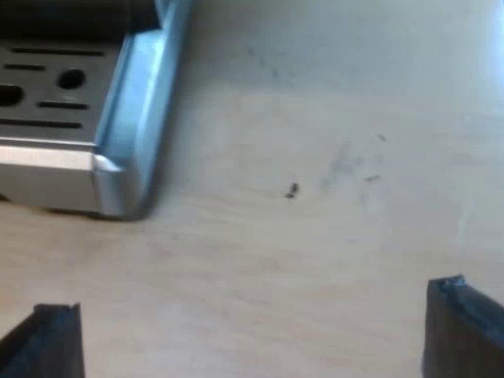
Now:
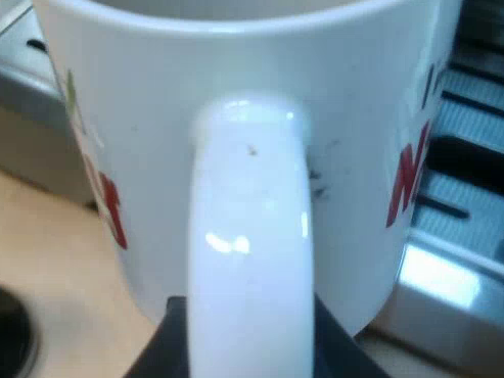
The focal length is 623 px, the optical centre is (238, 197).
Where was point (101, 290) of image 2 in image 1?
out of view
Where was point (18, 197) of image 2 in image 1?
out of view
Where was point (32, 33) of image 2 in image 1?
out of view
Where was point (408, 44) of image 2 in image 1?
out of view
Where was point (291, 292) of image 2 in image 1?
out of view
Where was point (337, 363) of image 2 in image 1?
on the gripper
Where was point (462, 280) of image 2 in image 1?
out of view
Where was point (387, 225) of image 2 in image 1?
out of view
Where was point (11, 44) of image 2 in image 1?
out of view
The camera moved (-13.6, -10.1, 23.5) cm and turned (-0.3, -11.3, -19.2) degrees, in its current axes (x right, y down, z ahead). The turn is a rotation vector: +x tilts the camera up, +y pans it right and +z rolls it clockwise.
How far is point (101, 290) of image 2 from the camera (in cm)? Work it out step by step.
Match in image 1: out of view, so can't triangulate
Depth ≈ 24.4 cm
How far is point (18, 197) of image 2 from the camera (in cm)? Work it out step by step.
Match in image 1: out of view, so can't triangulate
Depth ≈ 27.1 cm
